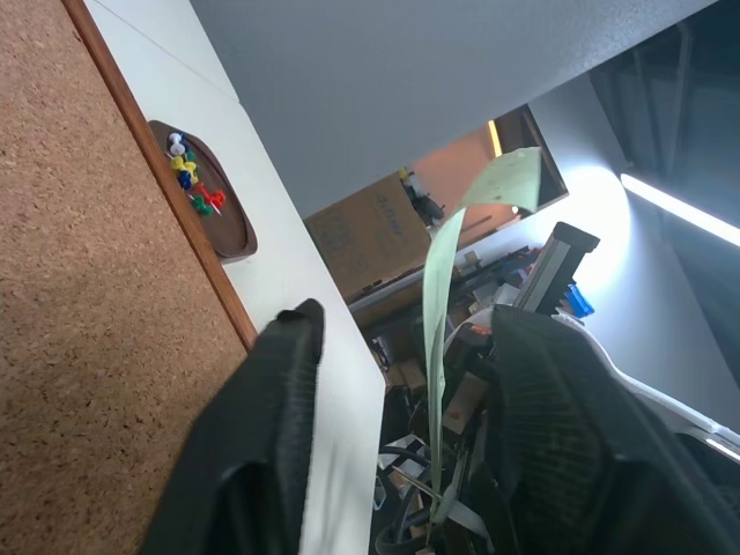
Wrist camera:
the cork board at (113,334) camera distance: 15 cm
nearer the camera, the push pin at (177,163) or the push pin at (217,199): The push pin at (177,163)
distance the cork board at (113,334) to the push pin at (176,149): 16 cm
